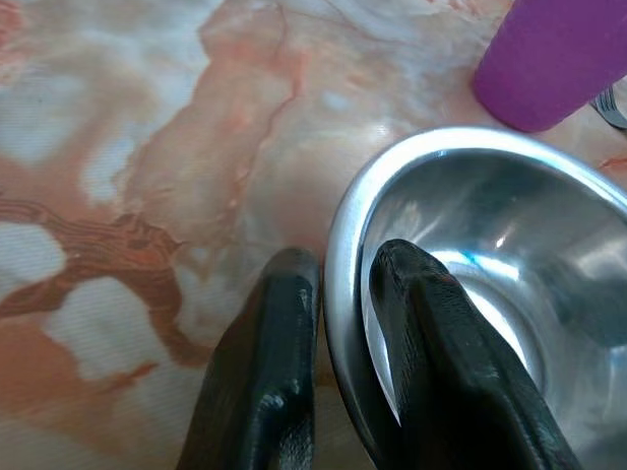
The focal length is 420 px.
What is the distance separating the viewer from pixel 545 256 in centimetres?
14.4

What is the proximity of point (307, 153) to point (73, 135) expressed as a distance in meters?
0.082

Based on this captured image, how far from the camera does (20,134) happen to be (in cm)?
13.2

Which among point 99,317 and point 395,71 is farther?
point 395,71

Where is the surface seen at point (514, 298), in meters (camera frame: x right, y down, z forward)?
(0.073, 0.023, 0.149)

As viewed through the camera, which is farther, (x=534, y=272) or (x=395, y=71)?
(x=395, y=71)

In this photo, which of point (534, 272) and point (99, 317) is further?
point (534, 272)

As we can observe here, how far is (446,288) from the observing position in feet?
0.241

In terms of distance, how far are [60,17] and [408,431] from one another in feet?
0.640

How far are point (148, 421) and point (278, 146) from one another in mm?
104

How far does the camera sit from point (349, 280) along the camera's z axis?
91 mm

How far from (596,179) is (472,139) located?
1.76 inches

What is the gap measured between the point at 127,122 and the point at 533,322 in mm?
162

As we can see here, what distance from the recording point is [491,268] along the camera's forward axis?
5.95 inches

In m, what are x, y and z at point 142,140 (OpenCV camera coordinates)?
(-0.060, -0.033, 0.145)

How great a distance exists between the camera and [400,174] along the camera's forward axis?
113 millimetres

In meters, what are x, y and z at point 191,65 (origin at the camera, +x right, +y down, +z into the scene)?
(-0.051, -0.072, 0.172)

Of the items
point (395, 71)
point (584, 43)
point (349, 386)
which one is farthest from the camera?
point (395, 71)

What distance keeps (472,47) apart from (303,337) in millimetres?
261

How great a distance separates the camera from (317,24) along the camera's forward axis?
0.716ft

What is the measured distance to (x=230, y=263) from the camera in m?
0.129

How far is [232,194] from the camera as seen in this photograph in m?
0.143

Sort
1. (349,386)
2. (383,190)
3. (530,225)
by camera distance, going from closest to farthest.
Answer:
(349,386), (383,190), (530,225)
